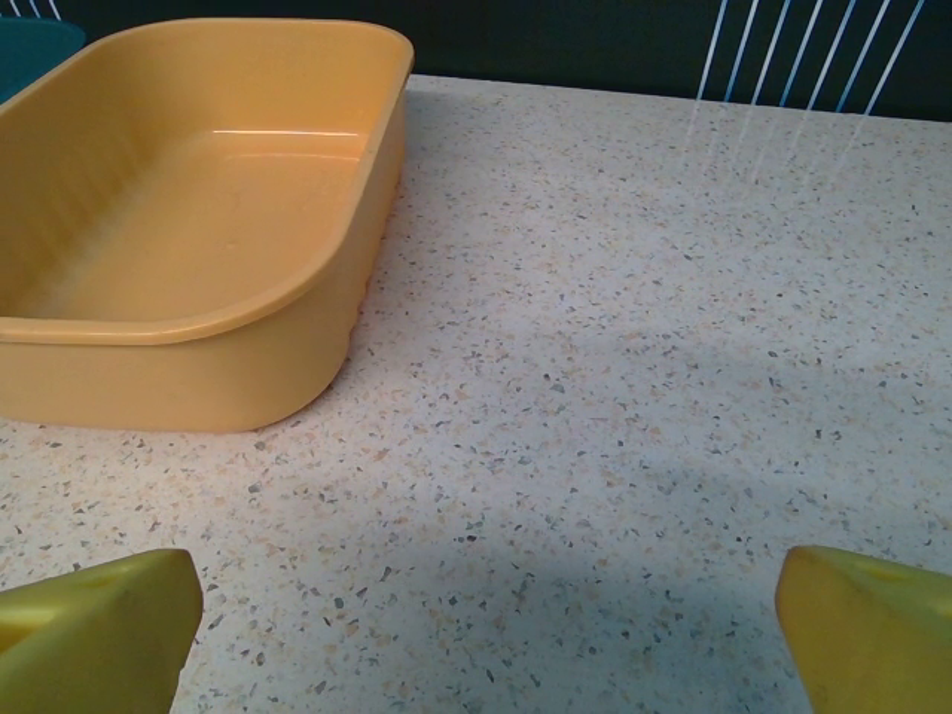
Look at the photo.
What does the arm have to do, in the gripper's frame, to bring its fingertips to the teal bin at pixel (34, 45)? Tell me briefly.
24.7 centimeters left, 8.8 centimeters up and 29.4 centimeters forward.
How far are the pincers' tips from the orange tub at pixel (200, 171)? Tell me briefly.
30.9 centimeters from the fingertips.
